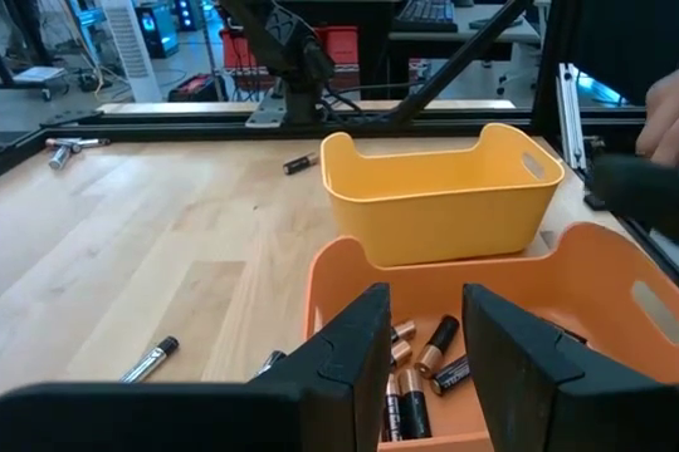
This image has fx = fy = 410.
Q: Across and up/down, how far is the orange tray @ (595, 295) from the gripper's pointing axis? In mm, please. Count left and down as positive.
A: [-128, 84]
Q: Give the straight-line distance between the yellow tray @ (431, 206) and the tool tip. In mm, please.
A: 213
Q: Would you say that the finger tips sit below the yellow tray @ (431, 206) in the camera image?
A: yes
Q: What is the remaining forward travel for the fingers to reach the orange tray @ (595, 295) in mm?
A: 154
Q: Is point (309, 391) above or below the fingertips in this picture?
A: below
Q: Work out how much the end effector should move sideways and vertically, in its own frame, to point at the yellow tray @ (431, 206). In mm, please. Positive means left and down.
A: [-16, 36]
